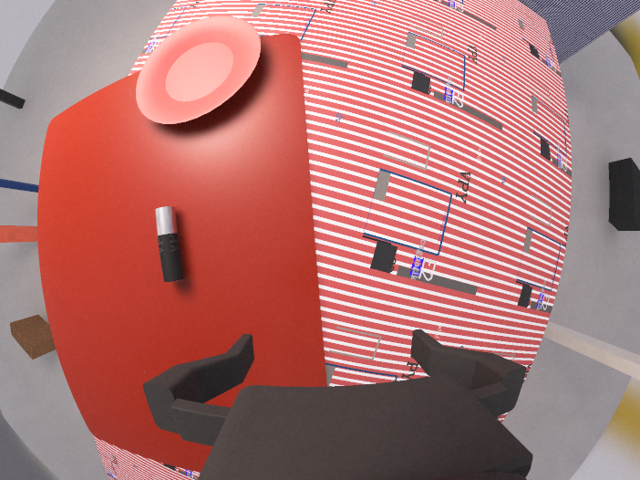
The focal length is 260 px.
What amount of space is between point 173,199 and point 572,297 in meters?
1.99

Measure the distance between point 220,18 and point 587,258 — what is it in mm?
2115

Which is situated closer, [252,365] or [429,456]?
[429,456]

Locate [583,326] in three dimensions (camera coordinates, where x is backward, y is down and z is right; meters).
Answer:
(-1.040, 0.605, 1.861)

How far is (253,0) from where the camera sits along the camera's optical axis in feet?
0.74

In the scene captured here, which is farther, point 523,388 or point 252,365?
point 523,388

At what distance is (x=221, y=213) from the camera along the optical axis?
22.6 cm

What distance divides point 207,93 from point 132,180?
12.5 centimetres

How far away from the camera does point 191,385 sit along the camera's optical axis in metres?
0.08

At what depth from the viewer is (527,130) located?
0.23 metres

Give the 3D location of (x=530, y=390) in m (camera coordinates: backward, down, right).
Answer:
(-1.041, 0.960, 1.348)

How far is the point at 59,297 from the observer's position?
225 millimetres

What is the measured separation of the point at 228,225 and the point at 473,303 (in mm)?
261

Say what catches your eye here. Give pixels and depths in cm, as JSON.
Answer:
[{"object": "battery", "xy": [169, 244], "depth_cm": 20.7}, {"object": "plate", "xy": [197, 68], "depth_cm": 22.0}]

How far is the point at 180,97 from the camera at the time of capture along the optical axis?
8.66 inches

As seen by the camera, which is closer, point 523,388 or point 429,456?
point 429,456

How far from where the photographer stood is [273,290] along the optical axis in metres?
0.23

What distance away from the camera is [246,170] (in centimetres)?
22.6
